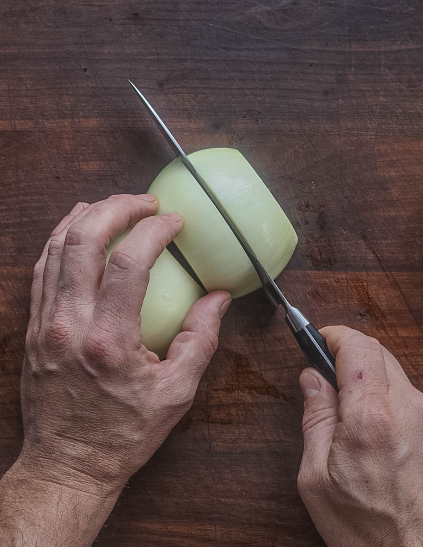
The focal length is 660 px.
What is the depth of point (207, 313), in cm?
41.6
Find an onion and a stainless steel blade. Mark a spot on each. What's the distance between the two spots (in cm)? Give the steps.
Onion: at (211, 238), depth: about 40.8 cm
Stainless steel blade: at (220, 207), depth: about 40.3 cm
Difference across the image: about 1.9 cm
Depth difference = 40.8 - 40.3 = 0.5 cm
Straight-line distance = sqrt(difference across the image^2 + depth difference^2) = sqrt(1.9^2 + 0.5^2) = 2.0 cm
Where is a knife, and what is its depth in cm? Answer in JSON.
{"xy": [270, 287], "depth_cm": 42.9}
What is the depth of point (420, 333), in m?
0.452
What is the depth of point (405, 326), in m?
0.452
